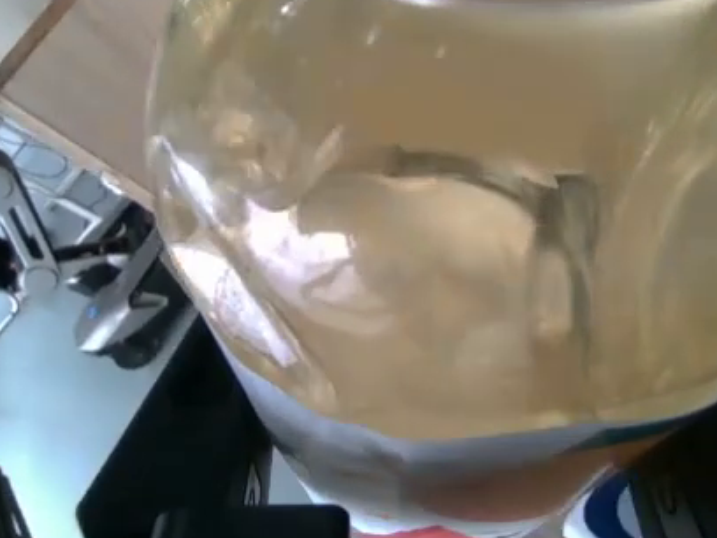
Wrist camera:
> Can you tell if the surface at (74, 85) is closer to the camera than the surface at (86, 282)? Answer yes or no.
yes
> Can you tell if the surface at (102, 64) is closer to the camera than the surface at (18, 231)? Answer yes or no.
yes
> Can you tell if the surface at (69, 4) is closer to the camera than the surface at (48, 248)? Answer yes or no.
yes
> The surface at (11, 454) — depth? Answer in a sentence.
The camera is 7 ft from the surface at (11, 454).
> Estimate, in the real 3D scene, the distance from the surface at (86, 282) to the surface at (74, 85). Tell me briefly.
Best guess: 4 ft.
